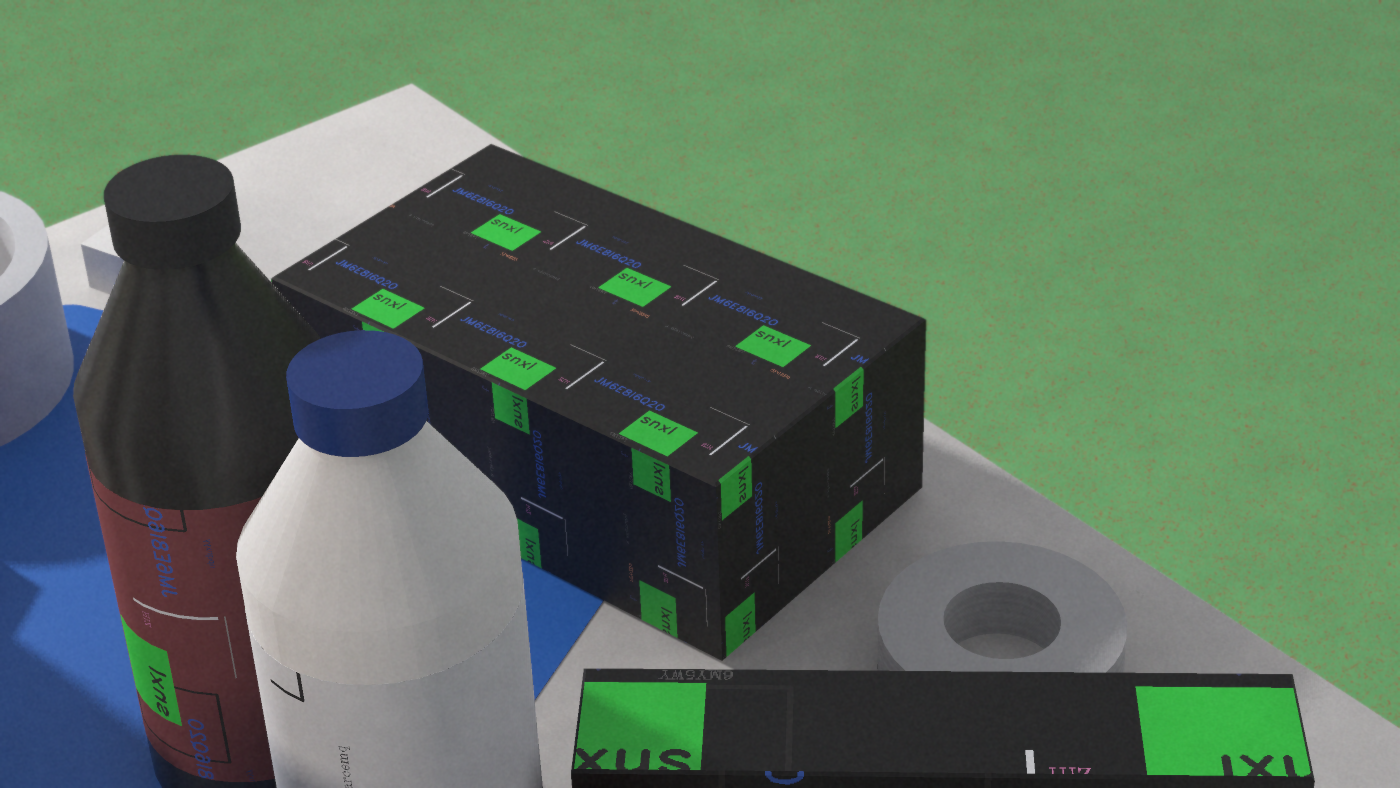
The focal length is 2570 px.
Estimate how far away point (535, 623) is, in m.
0.735
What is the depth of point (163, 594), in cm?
63.1
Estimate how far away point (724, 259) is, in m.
0.770
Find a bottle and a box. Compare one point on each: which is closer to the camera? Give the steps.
Bottle: pixel (187, 457), depth ≈ 60.3 cm
Box: pixel (638, 387), depth ≈ 71.8 cm
Depths: 60.3 < 71.8
Answer: bottle
